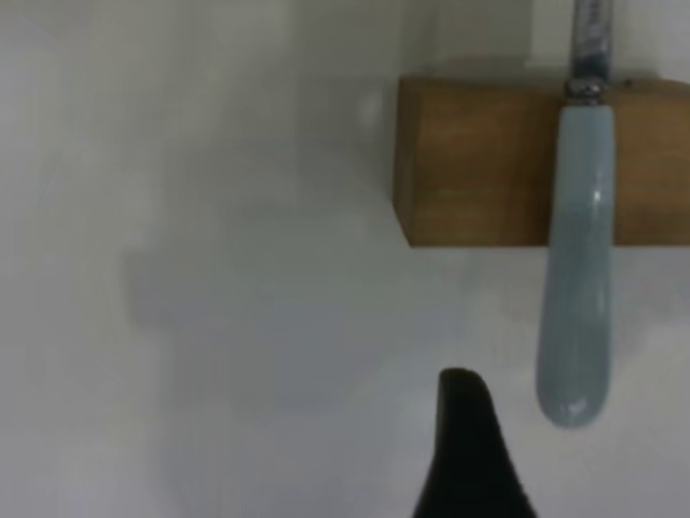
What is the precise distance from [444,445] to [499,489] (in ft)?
0.041

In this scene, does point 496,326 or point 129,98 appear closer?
point 129,98

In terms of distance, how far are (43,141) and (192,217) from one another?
39 mm

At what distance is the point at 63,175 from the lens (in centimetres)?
16.6

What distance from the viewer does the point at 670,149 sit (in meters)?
0.140

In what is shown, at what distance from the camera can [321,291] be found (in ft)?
0.592

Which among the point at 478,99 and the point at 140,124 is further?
the point at 140,124

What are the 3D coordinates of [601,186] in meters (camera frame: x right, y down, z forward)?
(0.048, -0.016, 0.130)

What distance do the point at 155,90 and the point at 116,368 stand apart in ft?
0.251

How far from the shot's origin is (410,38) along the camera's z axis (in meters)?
0.161

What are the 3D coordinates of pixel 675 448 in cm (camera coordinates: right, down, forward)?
(9.9, 5.6, 20.5)

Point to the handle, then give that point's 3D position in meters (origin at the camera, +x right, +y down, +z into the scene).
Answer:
(578,270), at (0.044, 0.001, 0.131)

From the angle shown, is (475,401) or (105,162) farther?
(105,162)

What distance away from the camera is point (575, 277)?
0.131m

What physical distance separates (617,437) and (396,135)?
0.116 meters

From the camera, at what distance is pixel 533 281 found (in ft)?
0.602

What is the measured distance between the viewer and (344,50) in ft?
0.526

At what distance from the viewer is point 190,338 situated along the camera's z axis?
182mm
